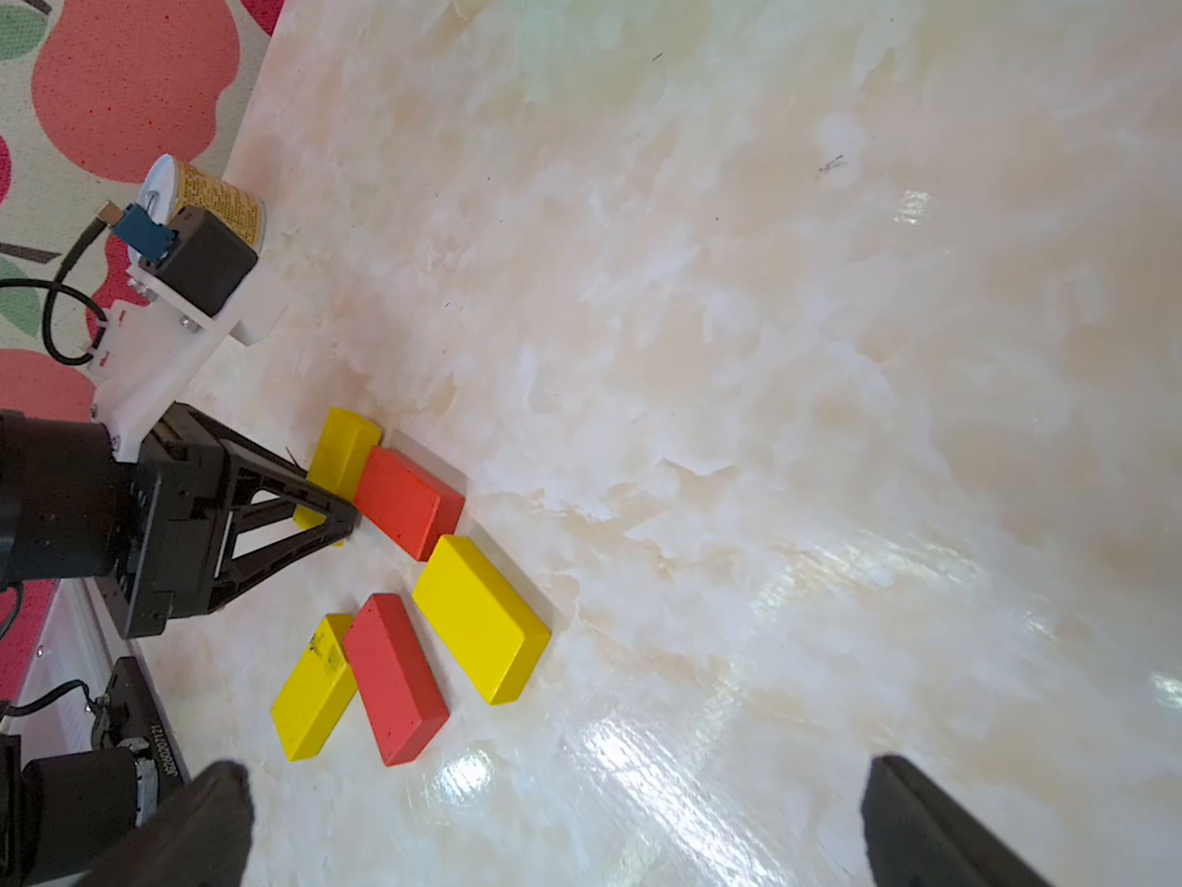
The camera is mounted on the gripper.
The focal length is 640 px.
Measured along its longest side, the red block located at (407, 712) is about 66 mm.
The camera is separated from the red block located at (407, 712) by 266 mm.
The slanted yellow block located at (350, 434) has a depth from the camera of 333 mm.
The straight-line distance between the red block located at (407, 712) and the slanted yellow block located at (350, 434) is 134 mm.
